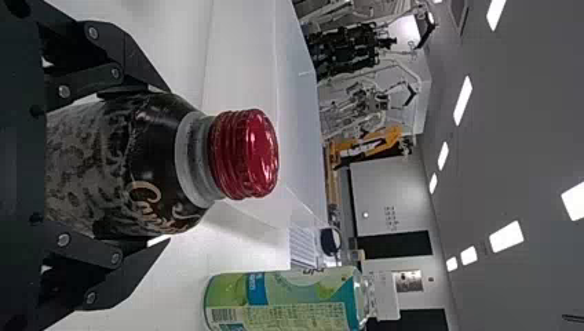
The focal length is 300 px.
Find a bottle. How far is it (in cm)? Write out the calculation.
Location: (310, 299)
Opposite edges: (204, 298), (373, 298)
Apparent size = 373 − 204 = 169 px
Physical size ≈ 15.9 cm
Depth = focal length × physical size ÷ apparent size = 300 × 15.9 ÷ 169 = 28.2 cm
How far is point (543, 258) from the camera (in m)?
3.351
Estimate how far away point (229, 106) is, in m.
0.325
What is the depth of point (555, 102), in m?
2.889
